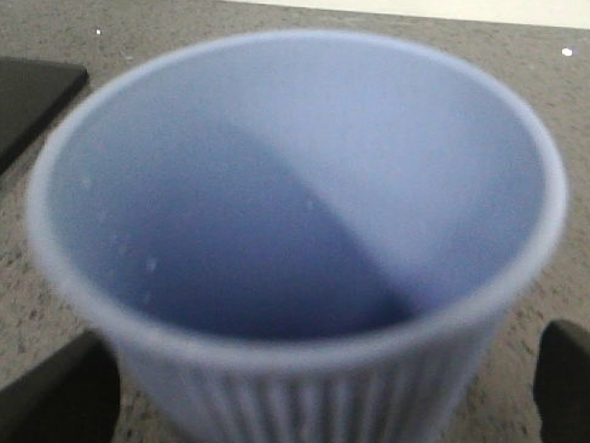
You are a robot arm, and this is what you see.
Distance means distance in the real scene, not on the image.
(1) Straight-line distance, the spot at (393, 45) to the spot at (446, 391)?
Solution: Around 66 mm.
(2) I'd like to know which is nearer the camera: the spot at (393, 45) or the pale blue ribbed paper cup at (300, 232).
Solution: The spot at (393, 45).
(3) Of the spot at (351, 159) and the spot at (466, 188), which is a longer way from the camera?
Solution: The spot at (351, 159).
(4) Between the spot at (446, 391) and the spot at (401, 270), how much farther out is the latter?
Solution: Around 49 mm.
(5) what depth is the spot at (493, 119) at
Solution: Around 102 mm.
